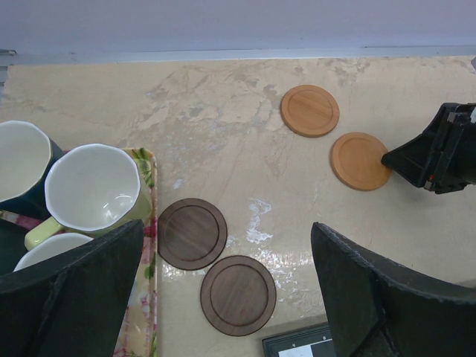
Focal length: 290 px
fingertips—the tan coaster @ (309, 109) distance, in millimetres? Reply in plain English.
Straight-line range from the fingertips to the tan coaster @ (309, 109): 336 millimetres.

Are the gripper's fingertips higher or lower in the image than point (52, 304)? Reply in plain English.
The gripper's fingertips are higher in the image.

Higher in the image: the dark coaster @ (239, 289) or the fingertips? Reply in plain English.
In the image, the fingertips appear higher than the dark coaster @ (239, 289).

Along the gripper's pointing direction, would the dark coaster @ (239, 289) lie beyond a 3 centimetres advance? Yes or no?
yes

